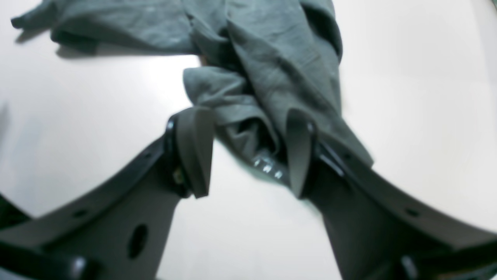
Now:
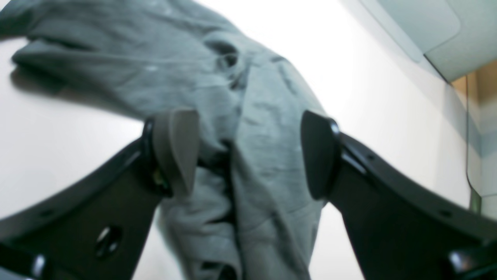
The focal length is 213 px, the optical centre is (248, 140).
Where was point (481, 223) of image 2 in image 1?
on the gripper
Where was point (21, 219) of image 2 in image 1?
on the gripper
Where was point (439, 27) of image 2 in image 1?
out of view
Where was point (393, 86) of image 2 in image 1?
out of view
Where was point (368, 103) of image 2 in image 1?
out of view
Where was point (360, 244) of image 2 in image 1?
on the gripper
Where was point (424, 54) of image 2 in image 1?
out of view
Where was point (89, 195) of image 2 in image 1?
on the gripper
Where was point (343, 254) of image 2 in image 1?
[386, 126]
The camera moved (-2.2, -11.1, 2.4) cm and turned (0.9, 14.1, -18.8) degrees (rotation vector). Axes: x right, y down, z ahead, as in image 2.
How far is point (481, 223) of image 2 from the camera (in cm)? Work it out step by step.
In image 1: it moves with the camera, so can't triangulate
Depth by eye: about 4.7 cm
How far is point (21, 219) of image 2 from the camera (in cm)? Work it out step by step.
In image 1: it moves with the camera, so can't triangulate
Depth by eye: about 4.9 cm
